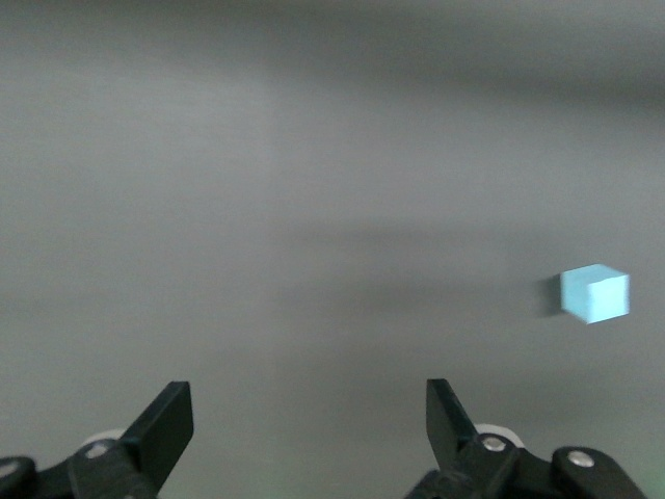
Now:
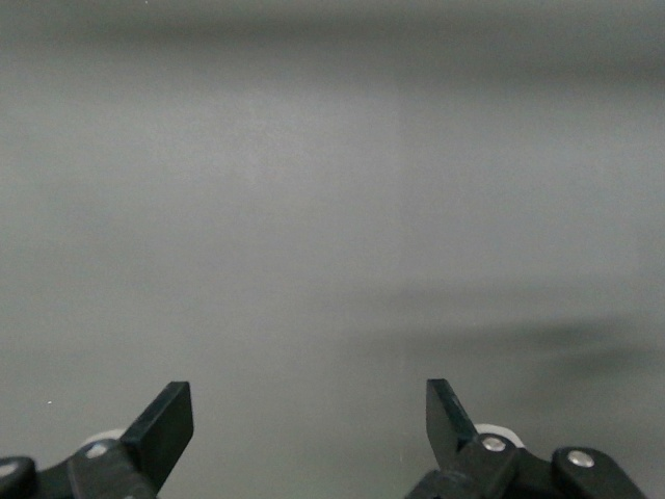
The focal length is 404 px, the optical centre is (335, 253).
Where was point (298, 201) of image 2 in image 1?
[153, 199]
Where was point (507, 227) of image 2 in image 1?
[381, 236]
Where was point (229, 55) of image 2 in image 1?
[59, 18]
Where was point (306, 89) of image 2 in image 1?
[159, 71]
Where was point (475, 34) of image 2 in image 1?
[354, 25]
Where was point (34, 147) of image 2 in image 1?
out of view
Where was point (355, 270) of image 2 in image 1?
[220, 276]
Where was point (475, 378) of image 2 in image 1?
[344, 384]
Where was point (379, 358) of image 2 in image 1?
[246, 365]
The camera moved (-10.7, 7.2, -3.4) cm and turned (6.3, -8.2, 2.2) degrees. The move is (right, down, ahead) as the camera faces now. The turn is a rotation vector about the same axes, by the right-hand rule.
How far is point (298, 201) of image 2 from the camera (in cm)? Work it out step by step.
Same point in image 1: (153, 199)
Lens distortion: small
Without the rotation = (153, 199) rotated by (-6.3, 8.2, -2.2) degrees = (219, 251)
Shift in x = 219 − 298 = -79 px
Pixels from centre = 219 − 335 = -116 px
Depth = (focal length × move right − pixels from centre × move ahead) / shift = (404 × (-10.7) − (-116) × (-3.4)) / (-79) = (-4322.8 − 394.4) / (-79) = -4717.2 / (-79) = 59.7 cm
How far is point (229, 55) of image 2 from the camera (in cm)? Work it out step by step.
Same point in image 1: (59, 18)
Lens distortion: small
Without the rotation = (59, 18) rotated by (-6.3, 8.2, -2.2) degrees = (141, 98)
Shift in x = 141 − 229 = -88 px
Pixels from centre = 141 − 335 = -194 px
Depth = (focal length × move right − pixels from centre × move ahead) / shift = (404 × (-10.7) − (-194) × (-3.4)) / (-88) = (-4322.8 − 659.6) / (-88) = -4982.4 / (-88) = 56.6 cm
